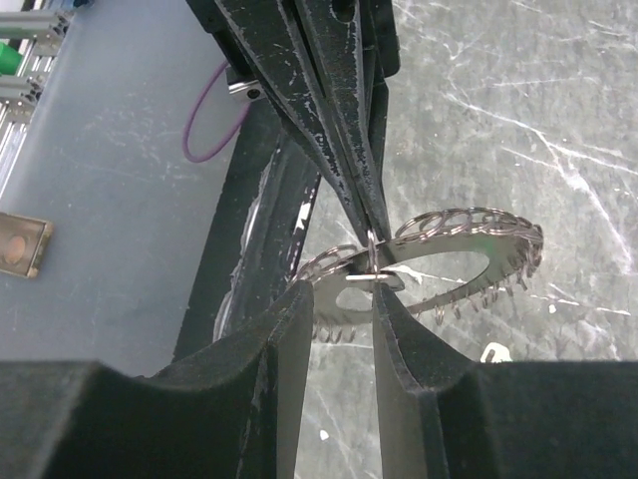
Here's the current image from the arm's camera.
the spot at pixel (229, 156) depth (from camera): 54.0 centimeters
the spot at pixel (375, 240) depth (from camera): 16.5 centimeters
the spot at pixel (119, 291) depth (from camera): 55.1 centimeters
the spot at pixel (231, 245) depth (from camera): 50.6 centimeters
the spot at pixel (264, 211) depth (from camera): 50.3 centimeters
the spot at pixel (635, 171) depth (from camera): 37.1 centimeters
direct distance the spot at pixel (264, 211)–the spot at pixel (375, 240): 34.9 centimeters
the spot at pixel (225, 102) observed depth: 56.5 centimeters
